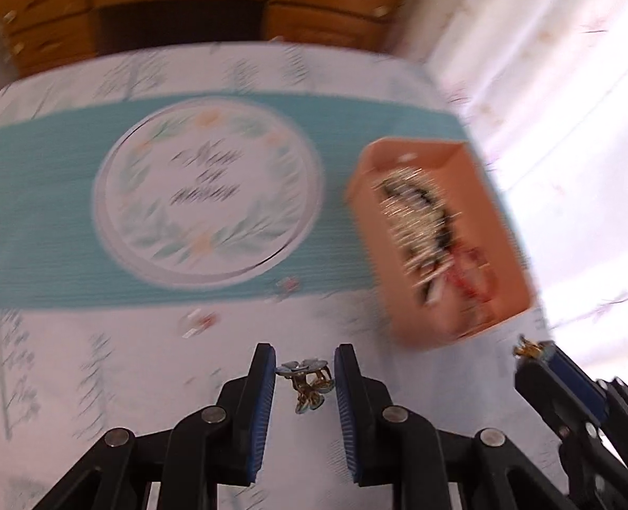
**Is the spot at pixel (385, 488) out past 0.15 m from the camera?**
yes

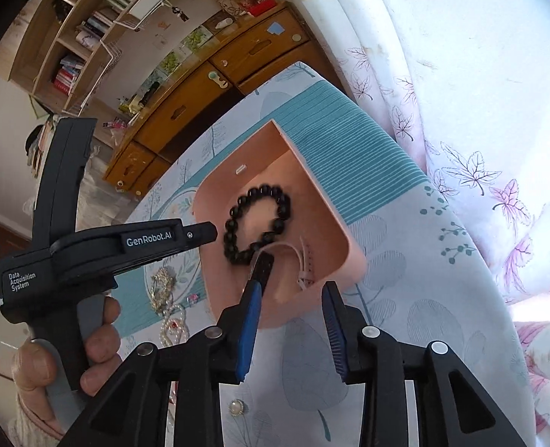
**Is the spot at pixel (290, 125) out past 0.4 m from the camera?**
no

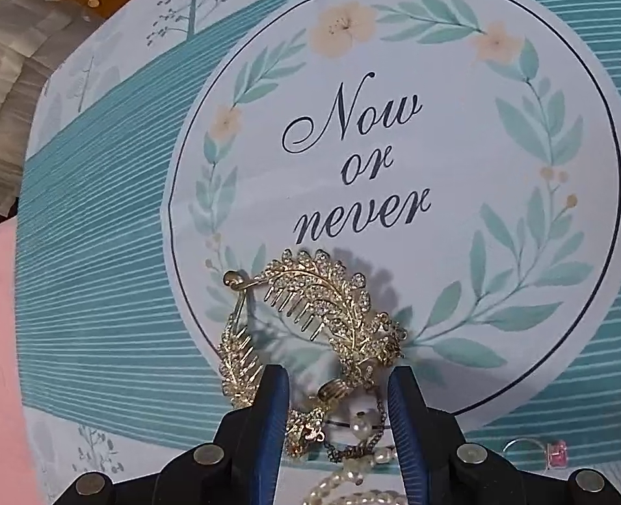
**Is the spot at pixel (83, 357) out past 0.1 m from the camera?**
yes

